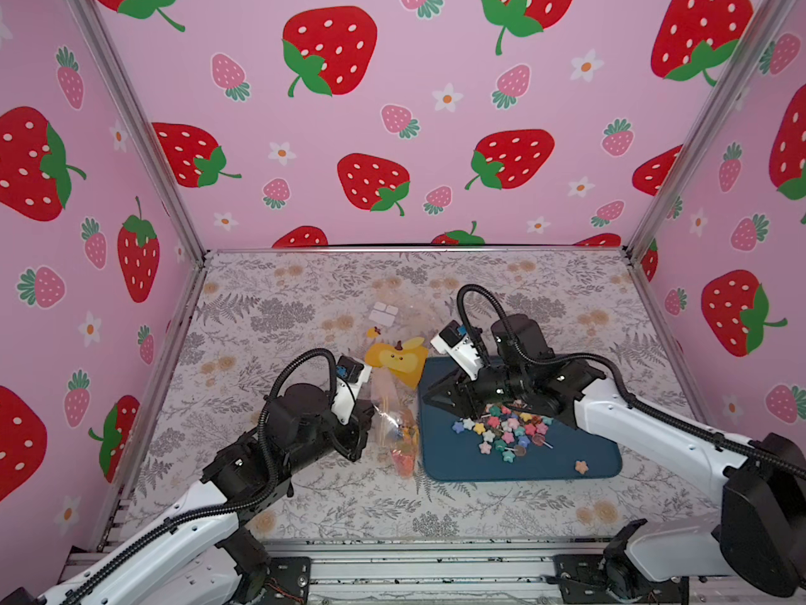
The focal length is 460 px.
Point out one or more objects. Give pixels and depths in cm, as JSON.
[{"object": "white block pieces", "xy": [381, 313], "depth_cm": 106.9}]
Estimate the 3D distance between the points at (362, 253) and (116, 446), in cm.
70.9
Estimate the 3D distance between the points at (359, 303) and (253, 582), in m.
0.638
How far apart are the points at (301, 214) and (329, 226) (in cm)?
8.4
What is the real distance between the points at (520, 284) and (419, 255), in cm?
27.5
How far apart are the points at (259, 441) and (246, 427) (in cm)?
38.1
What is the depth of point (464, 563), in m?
0.785
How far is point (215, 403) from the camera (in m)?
0.968
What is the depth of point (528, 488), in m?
0.856
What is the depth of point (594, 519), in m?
0.819
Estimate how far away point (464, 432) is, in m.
0.910
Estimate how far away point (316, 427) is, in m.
0.592
